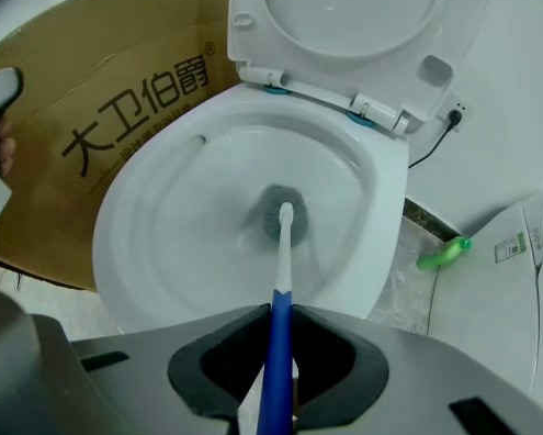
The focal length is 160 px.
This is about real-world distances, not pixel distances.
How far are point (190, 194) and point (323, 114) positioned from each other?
0.844ft

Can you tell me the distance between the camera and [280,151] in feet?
1.066

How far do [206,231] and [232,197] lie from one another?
88mm

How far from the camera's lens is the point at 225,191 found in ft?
1.041

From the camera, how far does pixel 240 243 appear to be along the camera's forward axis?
313 millimetres

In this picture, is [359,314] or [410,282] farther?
[410,282]

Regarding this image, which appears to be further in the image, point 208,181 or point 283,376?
point 208,181

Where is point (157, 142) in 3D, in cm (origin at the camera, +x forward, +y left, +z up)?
(21.1, 16.9, 11.2)

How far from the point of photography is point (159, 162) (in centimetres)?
21.2

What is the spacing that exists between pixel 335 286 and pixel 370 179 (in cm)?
14.5

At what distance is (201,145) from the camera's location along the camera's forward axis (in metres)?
0.277

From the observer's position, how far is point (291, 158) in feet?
1.068

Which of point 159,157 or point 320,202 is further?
point 320,202

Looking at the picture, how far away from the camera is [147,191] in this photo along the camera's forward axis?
8.03 inches

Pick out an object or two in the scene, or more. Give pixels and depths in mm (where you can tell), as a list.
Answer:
- green bottle (443, 253)
- toilet brush (281, 323): 95 mm
- white toilet bowl (176, 246): 227 mm
- big cardboard box (121, 114)
- white appliance (515, 290)

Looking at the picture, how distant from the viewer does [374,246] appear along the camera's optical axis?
133 mm

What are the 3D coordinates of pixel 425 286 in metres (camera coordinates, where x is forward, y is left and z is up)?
(0.448, -0.581, -0.256)

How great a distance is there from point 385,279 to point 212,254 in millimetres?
237
